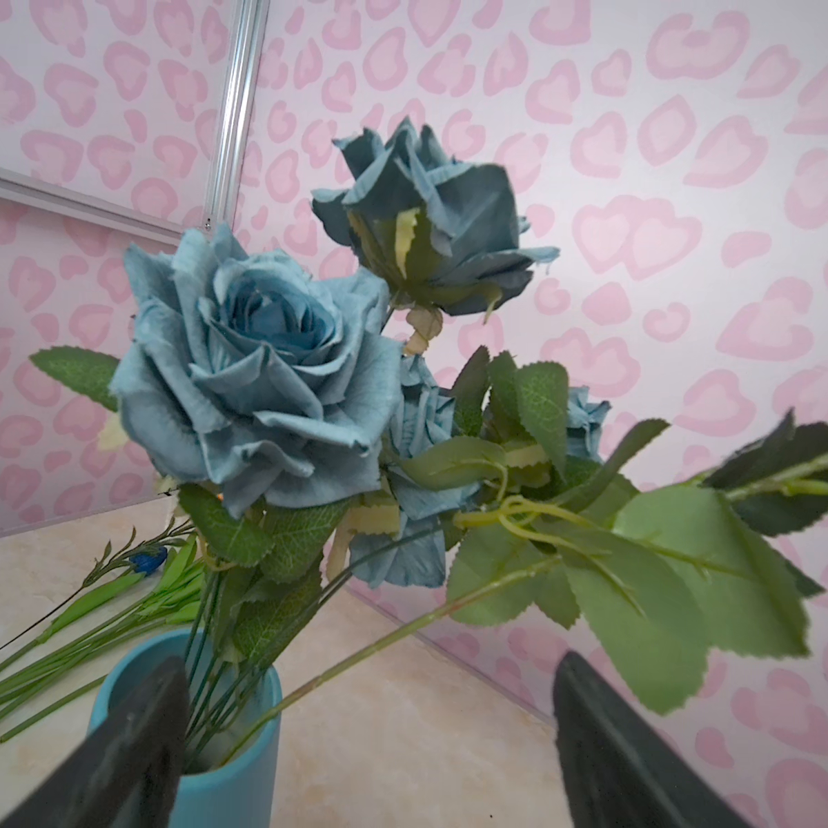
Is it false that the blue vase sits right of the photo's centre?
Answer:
Yes.
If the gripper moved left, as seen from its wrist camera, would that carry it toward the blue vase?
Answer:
Yes.
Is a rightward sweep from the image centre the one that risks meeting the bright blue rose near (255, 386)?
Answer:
No.
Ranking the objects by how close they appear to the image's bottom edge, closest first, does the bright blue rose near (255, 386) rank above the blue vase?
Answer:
No.
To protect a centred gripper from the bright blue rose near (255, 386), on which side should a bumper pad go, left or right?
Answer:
Left.
